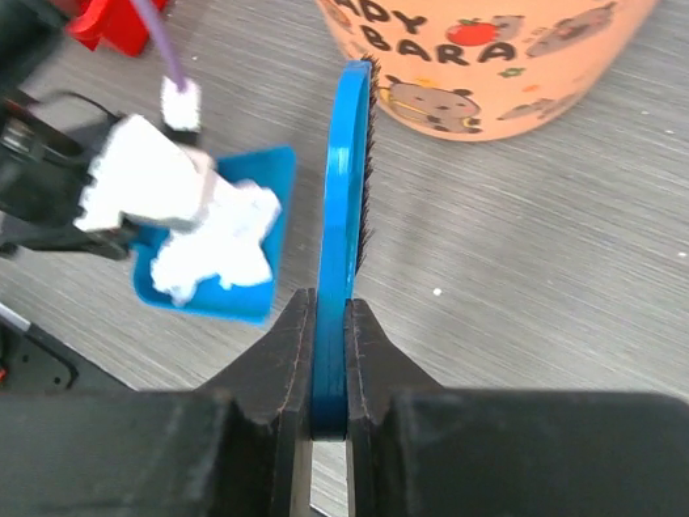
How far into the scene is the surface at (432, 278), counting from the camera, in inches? 15.5 in.
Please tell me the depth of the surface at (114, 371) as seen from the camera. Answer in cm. Around 44.2 cm.
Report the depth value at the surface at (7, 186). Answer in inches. Roughly 10.4 in from the viewpoint.
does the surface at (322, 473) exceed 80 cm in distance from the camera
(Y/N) N.
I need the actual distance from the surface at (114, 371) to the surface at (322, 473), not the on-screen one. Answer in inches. My estimate is 7.9 in.
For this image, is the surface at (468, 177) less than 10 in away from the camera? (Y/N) N.
